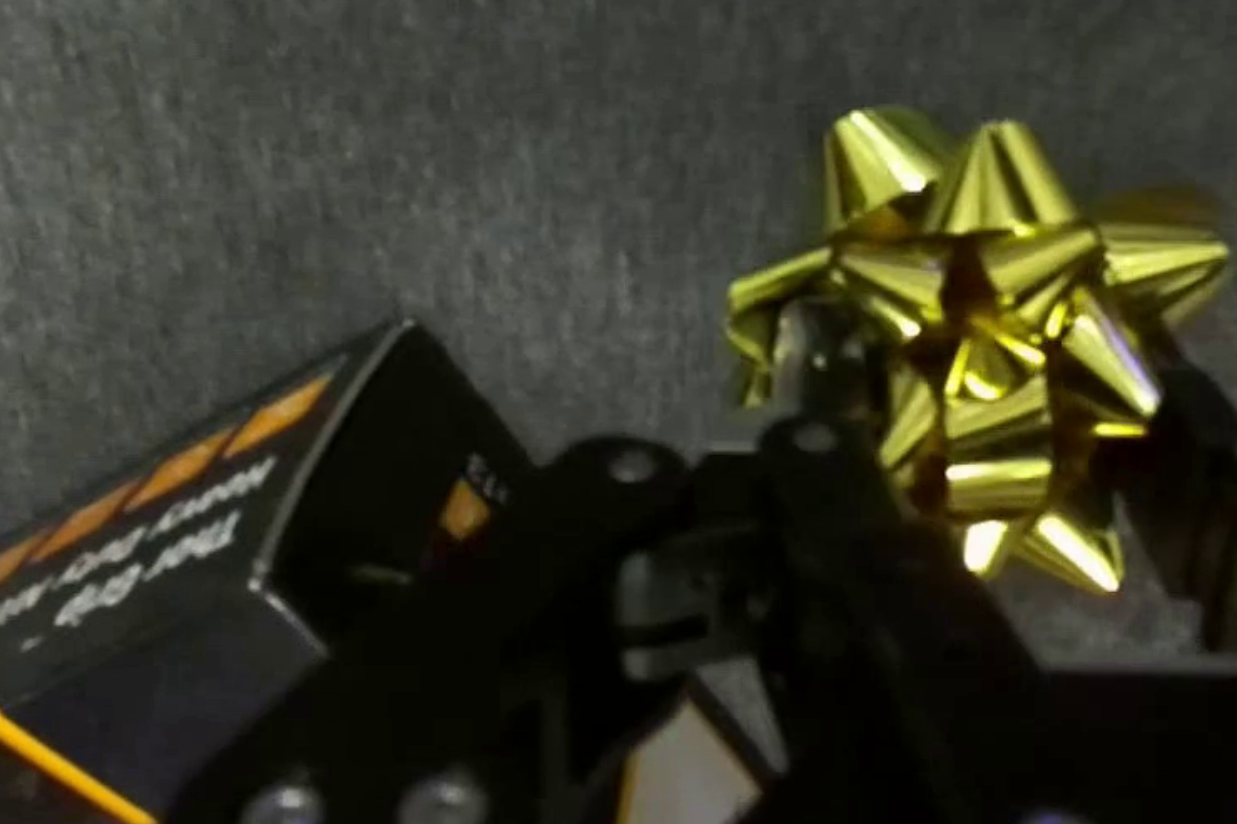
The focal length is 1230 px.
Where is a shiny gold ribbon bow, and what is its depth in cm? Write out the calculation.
Pixel: (1008, 289)
Edge pixels: (759, 269), (1159, 401)
Size in pixels = sqrt((1159 - 759)**2 + (401 - 269)**2) = 421 px
True size ~ 5.4 cm
Depth = focal length * true size / size in pixels = 1230 * 5.4 / 421 = 15.8 cm
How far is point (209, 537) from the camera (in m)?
0.134
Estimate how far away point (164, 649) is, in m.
0.127
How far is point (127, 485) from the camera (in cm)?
17.1
